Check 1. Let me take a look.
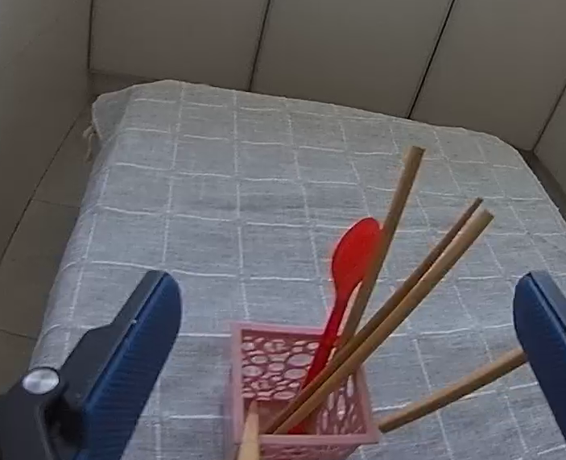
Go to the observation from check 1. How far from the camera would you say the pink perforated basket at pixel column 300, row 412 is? Its depth is about 271 mm.
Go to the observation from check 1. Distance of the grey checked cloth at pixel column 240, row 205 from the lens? 490 mm.
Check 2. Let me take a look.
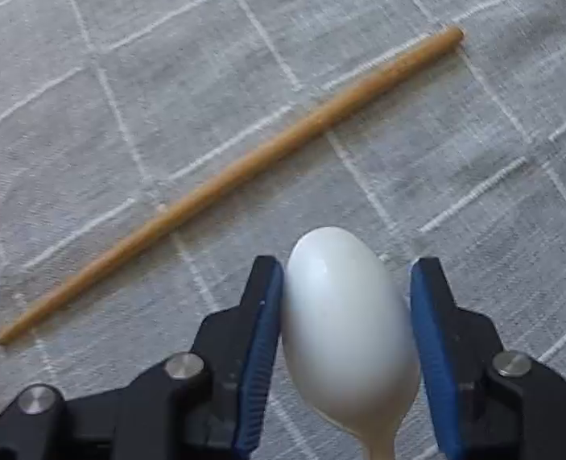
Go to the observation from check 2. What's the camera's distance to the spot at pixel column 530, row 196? It's 177 mm away.
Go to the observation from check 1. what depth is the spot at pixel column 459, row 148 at It's 675 mm away.
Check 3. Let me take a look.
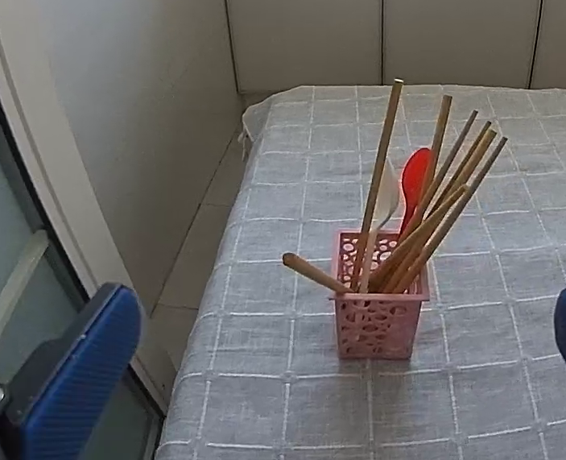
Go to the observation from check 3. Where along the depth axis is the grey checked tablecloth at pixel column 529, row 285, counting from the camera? The depth is 449 mm.
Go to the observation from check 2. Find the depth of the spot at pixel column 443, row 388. Close to 73 mm.
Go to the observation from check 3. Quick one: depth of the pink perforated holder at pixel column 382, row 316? The pink perforated holder at pixel column 382, row 316 sits about 363 mm away.
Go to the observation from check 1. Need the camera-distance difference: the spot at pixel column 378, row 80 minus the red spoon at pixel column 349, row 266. 780 mm, approximately.
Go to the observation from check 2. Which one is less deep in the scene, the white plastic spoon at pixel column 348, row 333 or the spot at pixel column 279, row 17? Should be the white plastic spoon at pixel column 348, row 333.
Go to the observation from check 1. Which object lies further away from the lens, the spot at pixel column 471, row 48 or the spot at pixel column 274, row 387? That would be the spot at pixel column 471, row 48.
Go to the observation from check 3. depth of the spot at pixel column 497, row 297 Roughly 446 mm from the viewpoint.
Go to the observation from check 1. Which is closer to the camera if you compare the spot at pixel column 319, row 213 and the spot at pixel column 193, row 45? The spot at pixel column 319, row 213 is nearer.
